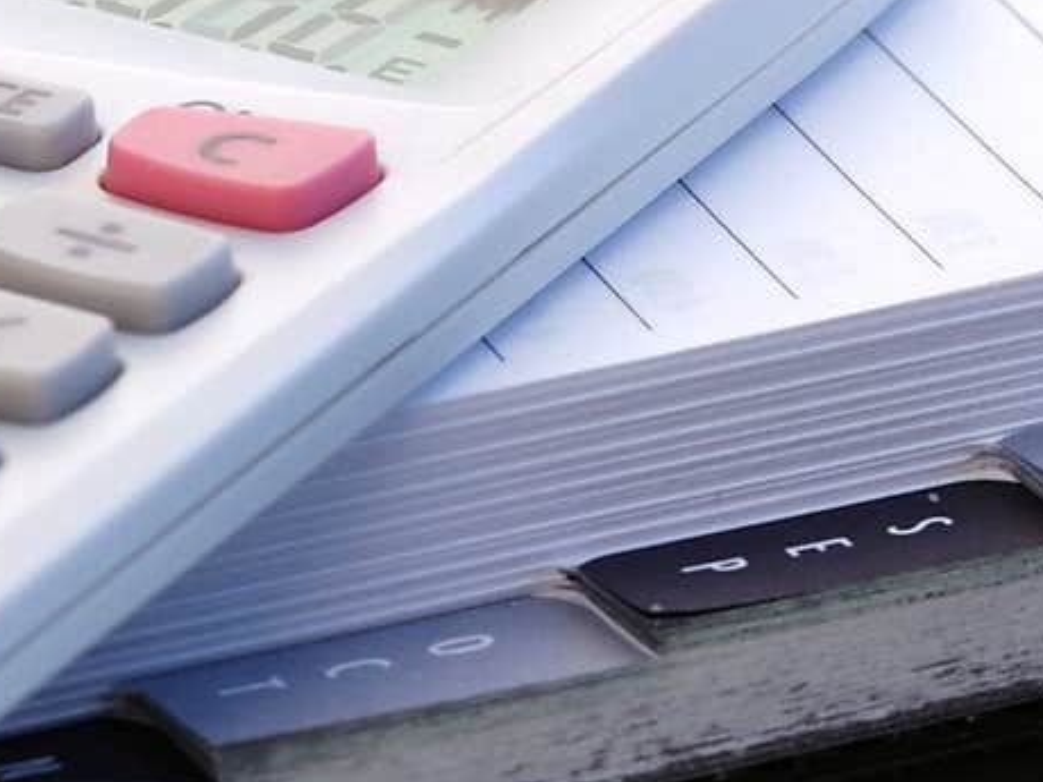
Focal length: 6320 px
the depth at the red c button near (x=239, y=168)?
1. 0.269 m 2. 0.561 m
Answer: 1.
